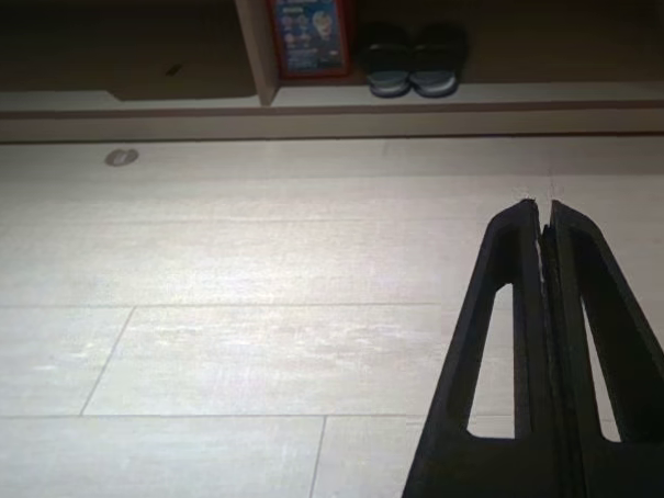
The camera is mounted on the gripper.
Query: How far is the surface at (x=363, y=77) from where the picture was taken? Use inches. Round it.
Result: It's roughly 56 inches from the lens.
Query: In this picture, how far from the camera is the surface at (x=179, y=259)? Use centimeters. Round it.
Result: 120 centimeters, roughly.
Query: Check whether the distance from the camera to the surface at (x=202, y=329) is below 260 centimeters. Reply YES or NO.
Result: YES
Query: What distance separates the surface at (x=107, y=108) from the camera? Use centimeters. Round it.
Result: I'd say 147 centimeters.
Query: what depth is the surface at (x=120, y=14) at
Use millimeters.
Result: 1793 millimeters.
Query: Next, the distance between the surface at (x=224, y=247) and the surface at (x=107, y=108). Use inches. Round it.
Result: Roughly 18 inches in a straight line.
